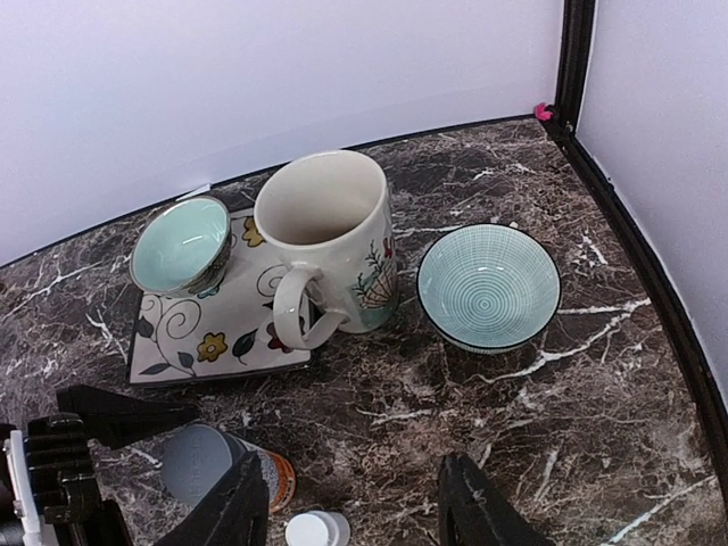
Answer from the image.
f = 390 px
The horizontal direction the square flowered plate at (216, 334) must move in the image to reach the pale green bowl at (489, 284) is right.
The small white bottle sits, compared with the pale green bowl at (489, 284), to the left in the photo.
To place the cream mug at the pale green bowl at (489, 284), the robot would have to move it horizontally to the right in the image.
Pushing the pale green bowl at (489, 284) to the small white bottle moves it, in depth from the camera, closer
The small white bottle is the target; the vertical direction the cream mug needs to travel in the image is down.
